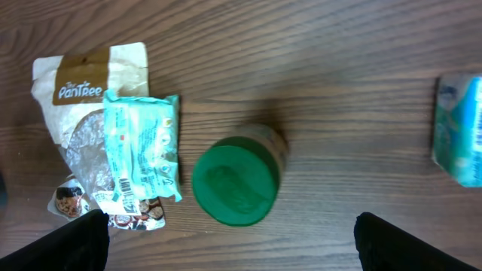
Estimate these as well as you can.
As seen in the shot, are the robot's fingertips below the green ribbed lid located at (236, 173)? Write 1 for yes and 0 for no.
1

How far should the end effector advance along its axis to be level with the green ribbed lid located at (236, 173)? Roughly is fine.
3 in

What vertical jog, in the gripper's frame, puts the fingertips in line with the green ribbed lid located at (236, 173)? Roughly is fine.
Down: 1 in

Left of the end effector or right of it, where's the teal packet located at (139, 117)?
Left

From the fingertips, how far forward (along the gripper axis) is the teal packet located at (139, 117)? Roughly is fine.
6 in

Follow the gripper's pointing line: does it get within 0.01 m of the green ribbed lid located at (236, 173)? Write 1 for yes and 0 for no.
0

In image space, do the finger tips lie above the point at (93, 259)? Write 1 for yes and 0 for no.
1

